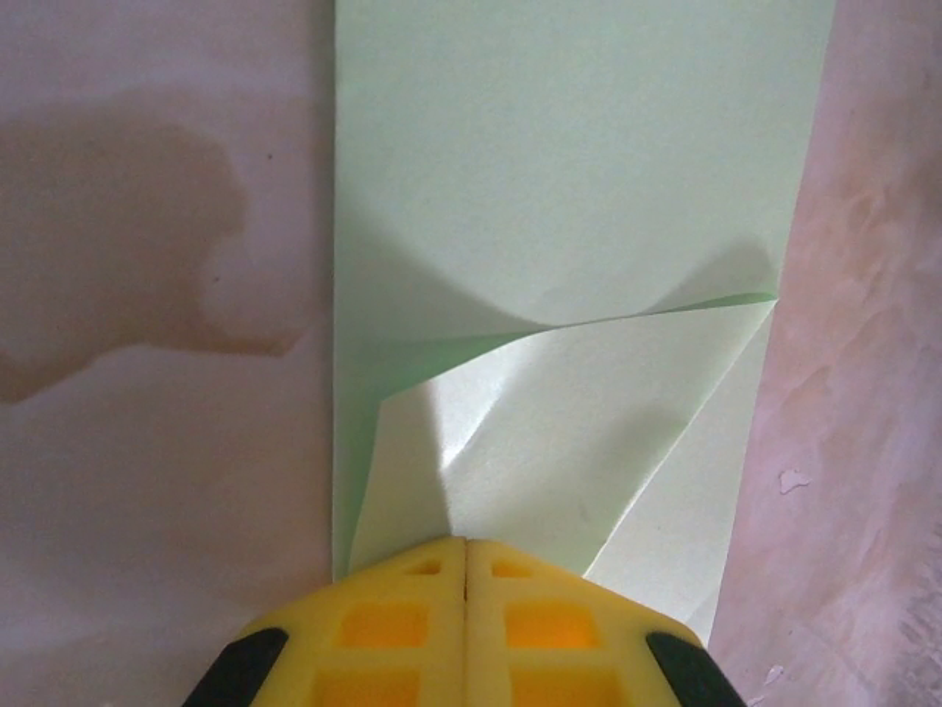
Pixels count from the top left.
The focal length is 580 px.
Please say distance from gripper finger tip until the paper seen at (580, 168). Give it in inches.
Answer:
2.6 inches
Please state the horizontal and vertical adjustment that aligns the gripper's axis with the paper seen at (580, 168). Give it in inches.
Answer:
right 0.7 inches / up 2.3 inches
